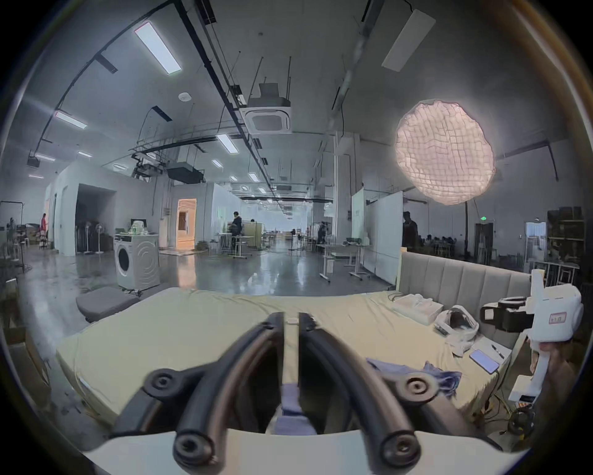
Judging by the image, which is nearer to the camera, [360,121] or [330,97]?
[330,97]

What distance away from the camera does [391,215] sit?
10.383ft

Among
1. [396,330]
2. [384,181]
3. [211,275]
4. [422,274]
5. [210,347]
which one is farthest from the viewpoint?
[384,181]

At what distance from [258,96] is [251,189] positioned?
3981mm

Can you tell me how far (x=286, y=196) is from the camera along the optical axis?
7535 millimetres

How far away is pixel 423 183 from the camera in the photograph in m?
1.199

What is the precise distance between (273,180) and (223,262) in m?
4.502

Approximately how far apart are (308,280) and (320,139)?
5907 millimetres

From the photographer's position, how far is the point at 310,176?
25.622 feet

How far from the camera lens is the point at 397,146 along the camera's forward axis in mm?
1171

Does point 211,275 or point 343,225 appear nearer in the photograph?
point 211,275

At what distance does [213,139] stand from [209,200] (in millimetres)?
2910

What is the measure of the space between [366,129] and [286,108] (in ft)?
14.400

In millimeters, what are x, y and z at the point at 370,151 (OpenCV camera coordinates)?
(3092, -3633, 6415)

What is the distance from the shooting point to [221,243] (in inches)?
254.14

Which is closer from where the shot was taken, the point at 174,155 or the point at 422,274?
the point at 422,274

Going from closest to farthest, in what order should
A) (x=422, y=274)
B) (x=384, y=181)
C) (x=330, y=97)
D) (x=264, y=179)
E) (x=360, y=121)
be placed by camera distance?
(x=422, y=274)
(x=330, y=97)
(x=360, y=121)
(x=384, y=181)
(x=264, y=179)

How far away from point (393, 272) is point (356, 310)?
99.25 inches

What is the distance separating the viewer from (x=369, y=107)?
4.326 meters

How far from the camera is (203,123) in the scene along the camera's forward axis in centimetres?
489.6

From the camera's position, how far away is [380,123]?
5.007 m

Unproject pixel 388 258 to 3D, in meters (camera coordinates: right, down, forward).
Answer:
(1.879, 0.416, 3.262)

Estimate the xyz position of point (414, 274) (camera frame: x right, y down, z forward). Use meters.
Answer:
(0.916, 0.283, 1.145)
